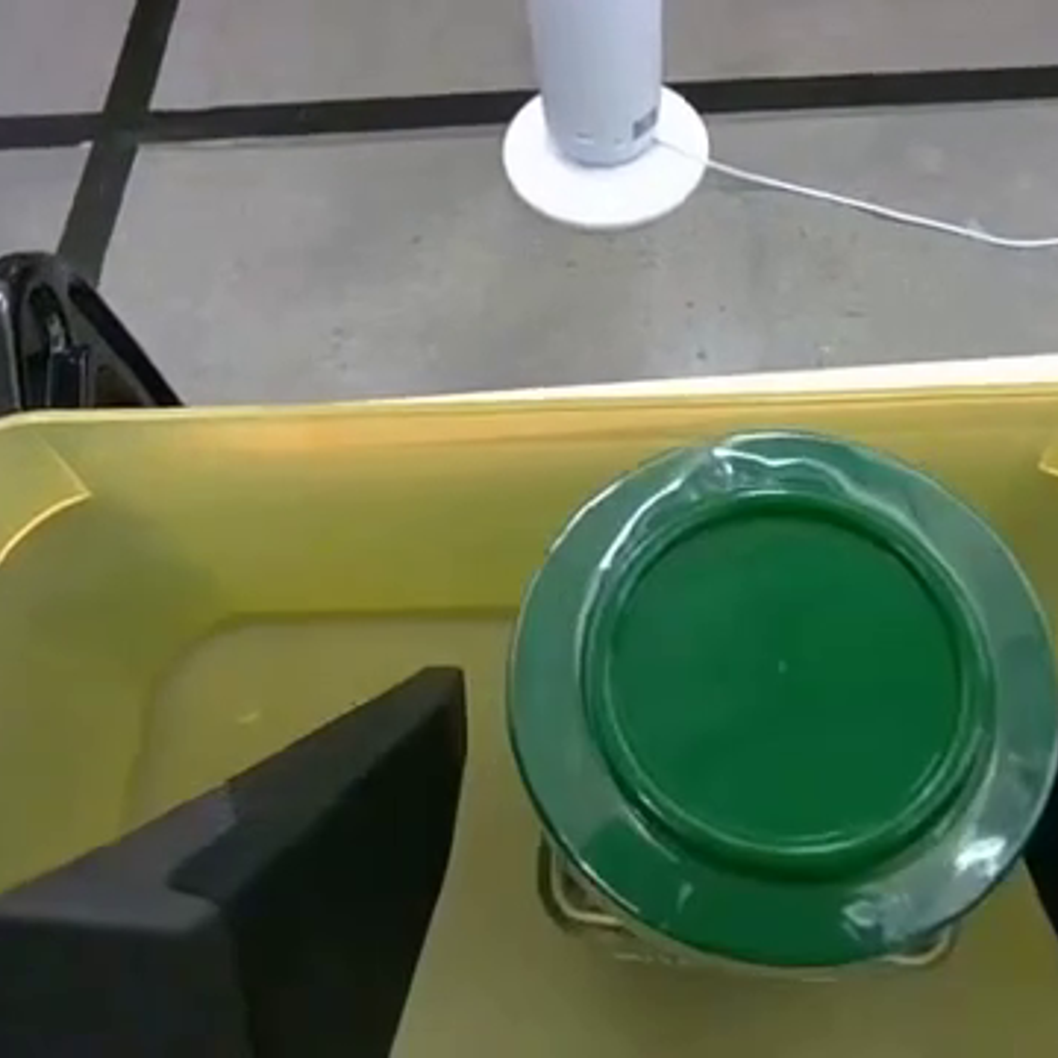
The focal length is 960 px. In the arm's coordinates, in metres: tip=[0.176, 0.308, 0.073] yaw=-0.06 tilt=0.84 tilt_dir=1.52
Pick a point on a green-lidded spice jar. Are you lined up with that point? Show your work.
Green-lidded spice jar: at (786, 686)
Where the gripper would land if it went straight down: (734, 704)
Offset right in the picture ~ 0.002 m
Offset up in the picture ~ -0.010 m
Picture right, in the arm's axes = (cos(yaw), sin(yaw)) = (cos(-0.06), sin(-0.06)) = (0.998, -0.060)
Picture up, in the arm's axes = (-sin(yaw), cos(yaw)) = (0.060, 0.998)
Move = offset right * picture right + offset up * picture up = 0.002 * (0.998, -0.060) + (-0.010) * (0.060, 0.998) = (0.001, -0.010) m
Goal = tip + move = (0.176, 0.308) + (0.001, -0.010) = (0.177, 0.298) m
Length of the move = sqrt(0.001**2 + (-0.010)**2) = 0.010 m
Lined up (within 0.02 m)? 0.010 < 0.02, so yes
